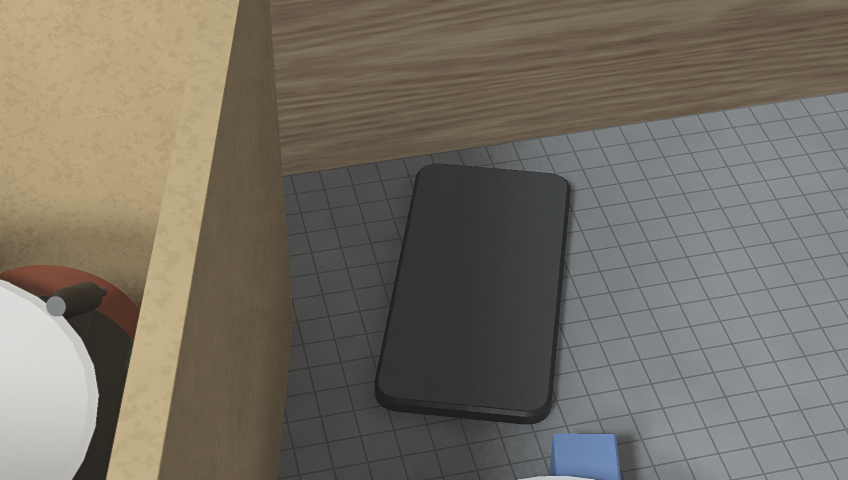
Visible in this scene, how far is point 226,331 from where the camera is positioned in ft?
1.520

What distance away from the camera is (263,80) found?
55.6 cm

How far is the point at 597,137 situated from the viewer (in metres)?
0.782

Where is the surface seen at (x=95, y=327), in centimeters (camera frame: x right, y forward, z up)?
(-11.2, 52.8, -3.0)

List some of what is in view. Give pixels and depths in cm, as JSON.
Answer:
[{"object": "phone", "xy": [477, 296], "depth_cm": 68.8}]

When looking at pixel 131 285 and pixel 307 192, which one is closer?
pixel 131 285

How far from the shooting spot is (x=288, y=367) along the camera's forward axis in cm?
66.8

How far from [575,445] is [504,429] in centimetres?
4.6

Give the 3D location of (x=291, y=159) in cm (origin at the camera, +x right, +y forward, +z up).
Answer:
(-15.2, 178.7, 9.3)

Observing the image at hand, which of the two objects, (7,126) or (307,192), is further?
(307,192)

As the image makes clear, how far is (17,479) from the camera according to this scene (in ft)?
1.495

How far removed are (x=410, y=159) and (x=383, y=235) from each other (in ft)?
0.185

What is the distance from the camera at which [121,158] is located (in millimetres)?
611

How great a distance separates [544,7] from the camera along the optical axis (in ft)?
6.596

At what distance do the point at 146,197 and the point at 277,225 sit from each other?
5.6 centimetres

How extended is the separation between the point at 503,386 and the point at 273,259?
117 mm

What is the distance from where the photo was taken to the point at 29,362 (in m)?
0.488

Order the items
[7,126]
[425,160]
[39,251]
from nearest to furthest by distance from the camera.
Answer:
[7,126] < [39,251] < [425,160]
